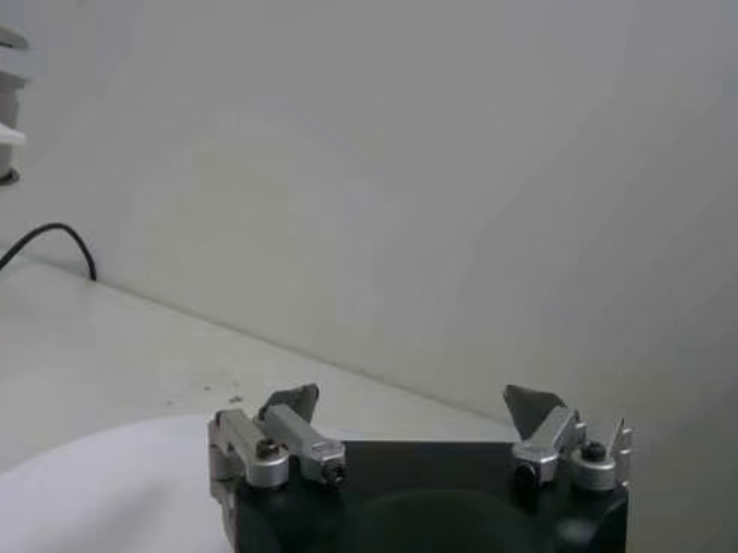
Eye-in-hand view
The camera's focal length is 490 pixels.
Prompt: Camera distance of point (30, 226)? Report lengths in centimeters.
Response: 65.8 centimeters.

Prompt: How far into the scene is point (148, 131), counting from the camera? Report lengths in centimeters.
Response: 60.4 centimeters.

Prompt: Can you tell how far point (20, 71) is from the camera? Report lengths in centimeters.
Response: 62.9 centimeters.

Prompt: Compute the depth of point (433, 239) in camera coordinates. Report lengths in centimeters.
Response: 54.3 centimeters.

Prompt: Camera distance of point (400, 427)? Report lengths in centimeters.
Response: 48.8 centimeters.

